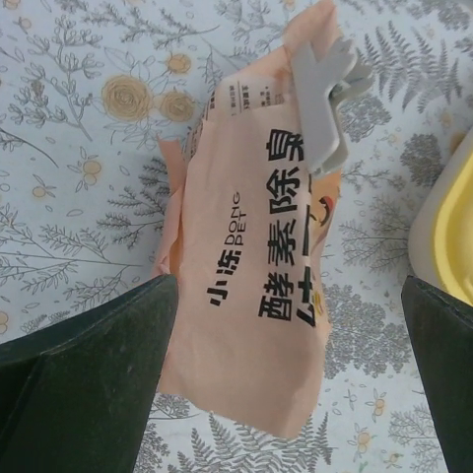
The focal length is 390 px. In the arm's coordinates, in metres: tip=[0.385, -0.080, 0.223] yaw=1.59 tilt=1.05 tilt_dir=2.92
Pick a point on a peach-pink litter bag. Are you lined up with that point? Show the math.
Peach-pink litter bag: at (245, 357)
Going straight down, the gripper lands at: (251, 287)
Error right in the picture ≈ -0.004 m
Error up in the picture ≈ -0.034 m
Picture right, in the arm's axes = (cos(yaw), sin(yaw)) = (cos(1.59), sin(1.59)) = (-0.019, 1.000)
Picture up, in the arm's axes = (-sin(yaw), cos(yaw)) = (-1.000, -0.019)
Move = error right × picture right + error up × picture up = -0.004 × (-0.019, 1.000) + (-0.034) × (-1.000, -0.019) = (0.034, -0.003) m
New position = tip + move = (0.385, -0.080) + (0.034, -0.003) = (0.419, -0.083) m
Length of the move = √(0.034² + (-0.003)²) = 0.034 m
Lined up (within 0.02 m)? 0.034 ≥ 0.02, so no
